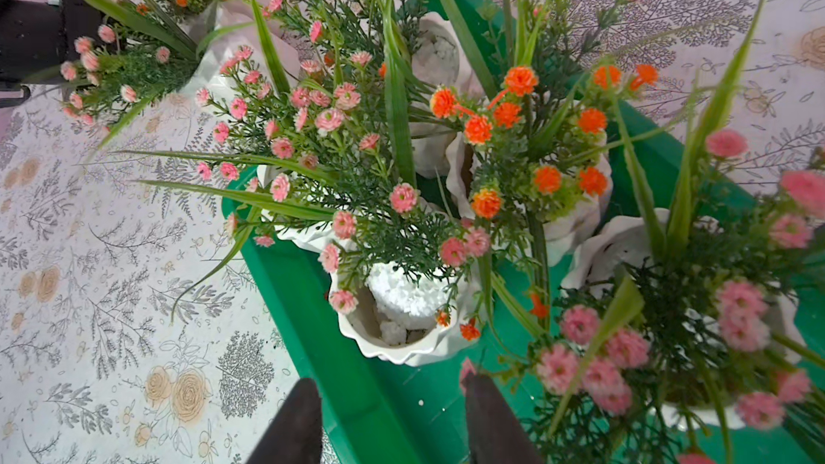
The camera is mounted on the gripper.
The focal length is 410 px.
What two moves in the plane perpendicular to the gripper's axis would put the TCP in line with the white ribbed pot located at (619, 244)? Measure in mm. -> 110 right, 28 down
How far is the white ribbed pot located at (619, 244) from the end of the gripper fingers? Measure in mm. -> 151
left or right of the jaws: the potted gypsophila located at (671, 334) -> right
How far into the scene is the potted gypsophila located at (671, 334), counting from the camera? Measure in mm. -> 141
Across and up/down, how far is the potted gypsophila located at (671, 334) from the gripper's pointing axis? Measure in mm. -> 97 right, 22 down
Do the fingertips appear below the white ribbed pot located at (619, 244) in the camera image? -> yes
